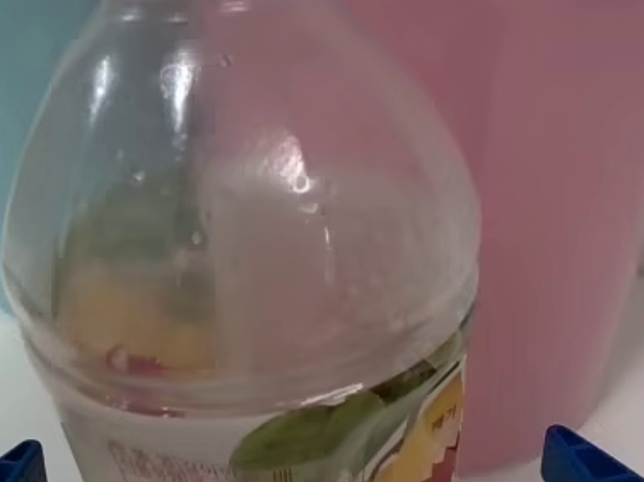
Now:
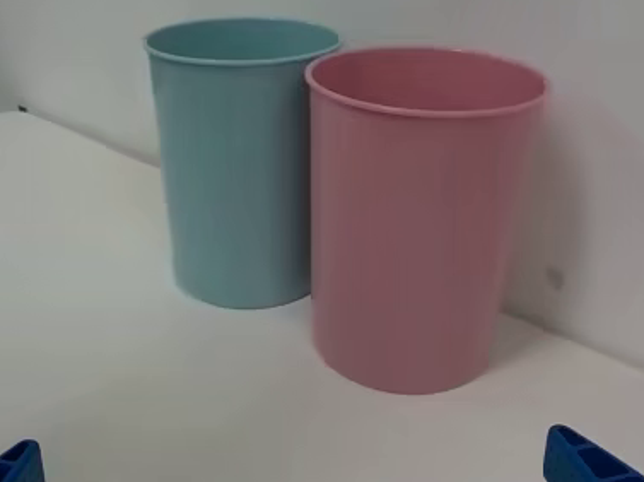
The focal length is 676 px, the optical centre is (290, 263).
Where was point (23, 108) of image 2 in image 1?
out of view
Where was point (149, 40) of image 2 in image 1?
out of view
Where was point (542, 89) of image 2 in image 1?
out of view
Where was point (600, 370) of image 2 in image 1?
out of view
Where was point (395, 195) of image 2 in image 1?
out of view
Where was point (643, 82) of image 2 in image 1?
out of view
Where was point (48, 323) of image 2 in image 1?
out of view
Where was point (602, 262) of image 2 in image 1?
out of view
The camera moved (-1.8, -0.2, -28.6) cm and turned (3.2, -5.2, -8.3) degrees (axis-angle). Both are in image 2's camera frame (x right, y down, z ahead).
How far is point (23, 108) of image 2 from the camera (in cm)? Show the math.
Same point in image 1: out of view, so can't triangulate
Depth by eye ≈ 107.1 cm
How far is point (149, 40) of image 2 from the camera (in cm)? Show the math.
Same point in image 1: out of view, so can't triangulate
Depth by eye ≈ 55.0 cm
